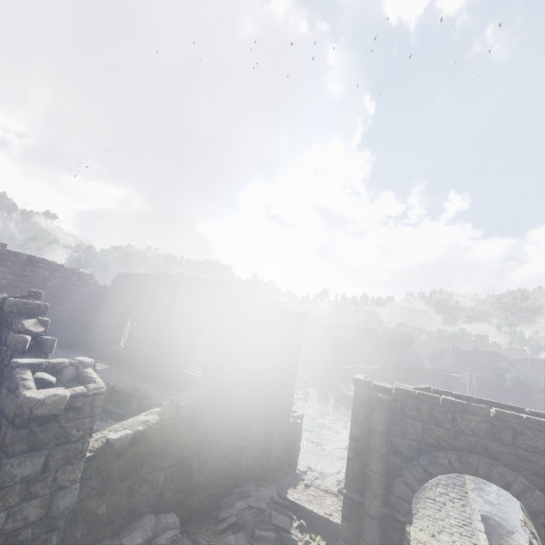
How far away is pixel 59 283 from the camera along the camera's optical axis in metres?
21.9

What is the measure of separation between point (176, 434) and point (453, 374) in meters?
38.6

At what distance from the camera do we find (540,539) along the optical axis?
26.4ft

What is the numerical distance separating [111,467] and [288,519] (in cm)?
649

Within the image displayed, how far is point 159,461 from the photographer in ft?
24.9

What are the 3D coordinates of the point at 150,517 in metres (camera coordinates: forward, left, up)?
(7.15, 3.21, -6.42)

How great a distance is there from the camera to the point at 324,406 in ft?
119

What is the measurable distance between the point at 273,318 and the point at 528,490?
30.7ft

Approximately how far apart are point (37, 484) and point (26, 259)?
21.2 metres

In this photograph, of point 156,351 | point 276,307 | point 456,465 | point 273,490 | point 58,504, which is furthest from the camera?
point 156,351

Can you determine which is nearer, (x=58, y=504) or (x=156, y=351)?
(x=58, y=504)

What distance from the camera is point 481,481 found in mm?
22641

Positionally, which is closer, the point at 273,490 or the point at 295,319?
the point at 273,490

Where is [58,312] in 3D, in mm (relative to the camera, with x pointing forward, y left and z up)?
(21984, 17278, -3263)

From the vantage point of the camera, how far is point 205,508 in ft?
29.8

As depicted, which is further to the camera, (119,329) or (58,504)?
(119,329)

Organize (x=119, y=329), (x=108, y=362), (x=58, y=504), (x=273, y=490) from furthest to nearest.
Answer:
(x=119, y=329) → (x=108, y=362) → (x=273, y=490) → (x=58, y=504)

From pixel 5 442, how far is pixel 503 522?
1139 inches

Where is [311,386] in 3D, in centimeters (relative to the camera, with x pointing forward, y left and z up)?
(4147, -590, -1730)

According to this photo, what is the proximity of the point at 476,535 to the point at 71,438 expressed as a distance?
63.9 ft

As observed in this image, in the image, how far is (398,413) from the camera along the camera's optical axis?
9367mm

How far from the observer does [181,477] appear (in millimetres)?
8234

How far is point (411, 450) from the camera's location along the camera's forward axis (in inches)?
353
